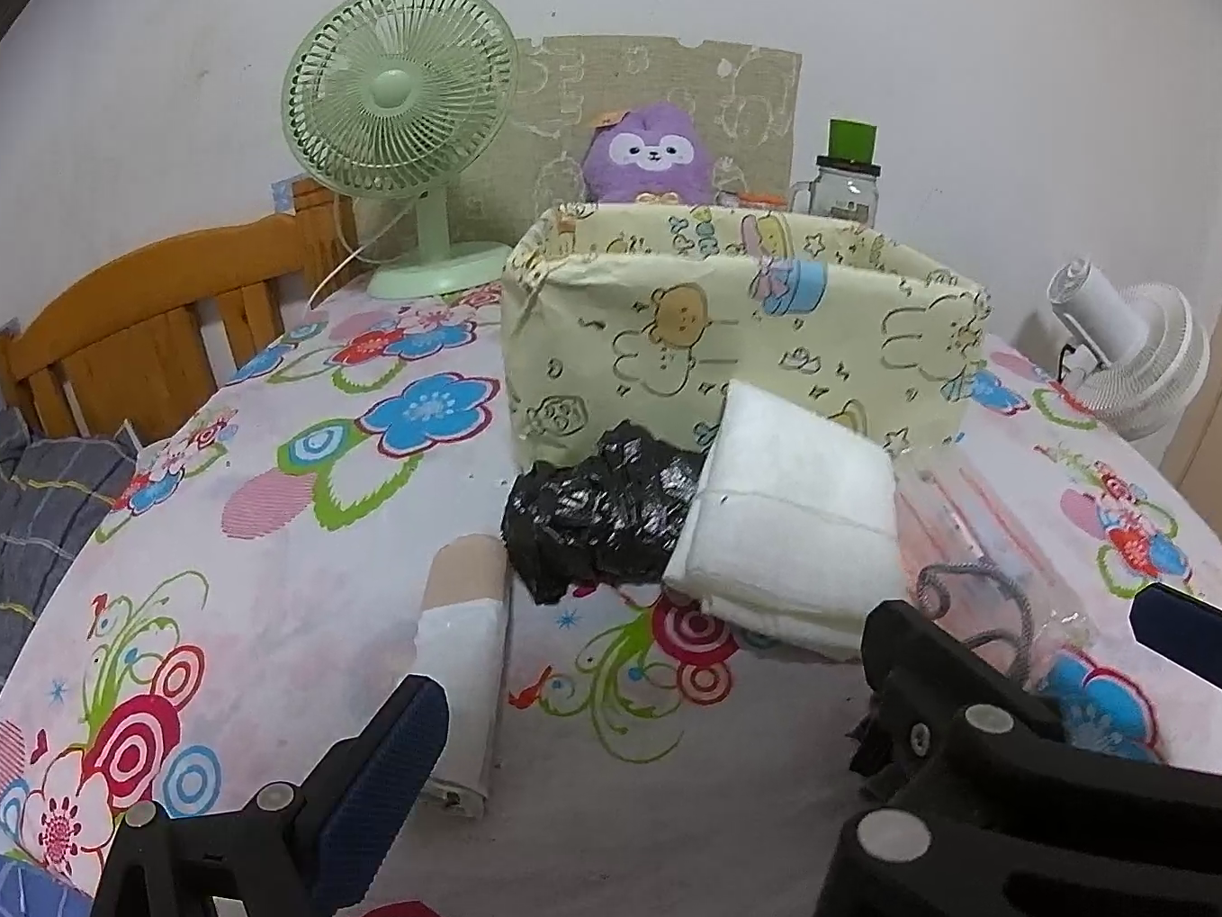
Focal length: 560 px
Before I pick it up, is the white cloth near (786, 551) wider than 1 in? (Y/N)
Y
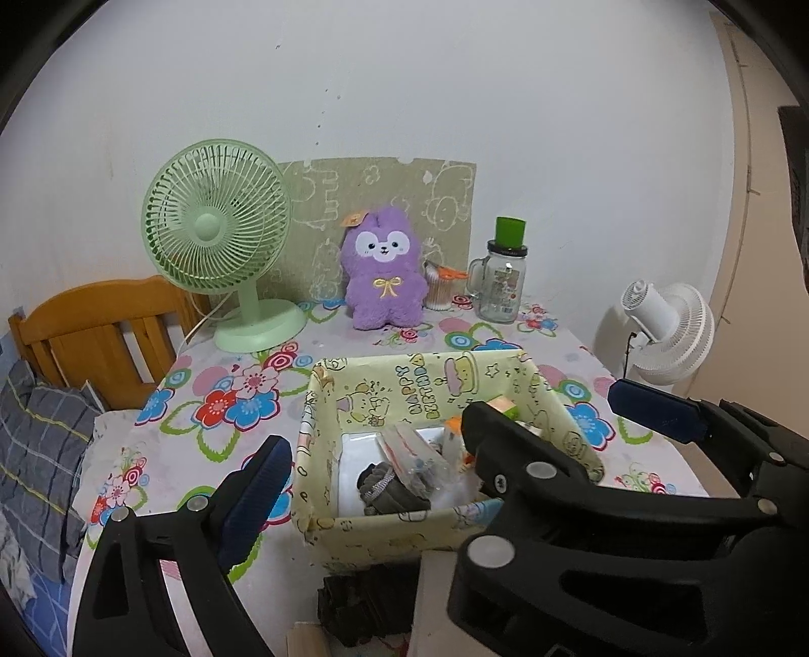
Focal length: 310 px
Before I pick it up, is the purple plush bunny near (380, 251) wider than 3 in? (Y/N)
Y
